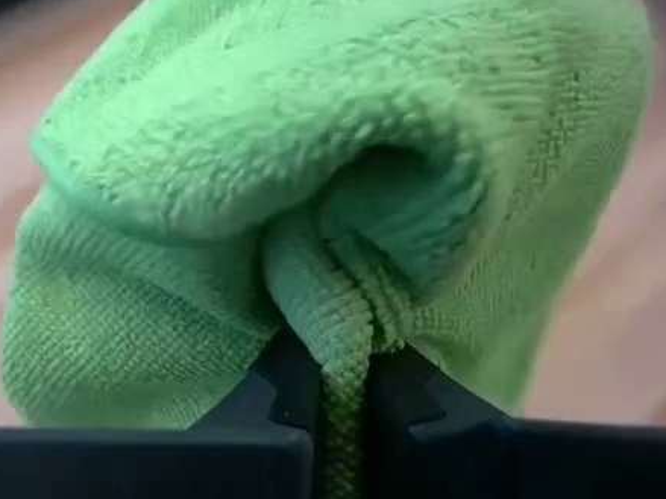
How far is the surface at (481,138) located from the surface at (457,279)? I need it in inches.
Around 1 in, point to point.
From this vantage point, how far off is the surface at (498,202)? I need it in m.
It's roughly 0.08 m from the lens.
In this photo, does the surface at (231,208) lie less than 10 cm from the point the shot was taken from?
Yes
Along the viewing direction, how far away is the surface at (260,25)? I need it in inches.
Maybe 4 in.
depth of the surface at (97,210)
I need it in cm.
About 8 cm.
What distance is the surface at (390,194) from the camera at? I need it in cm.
Somewhere near 8 cm.
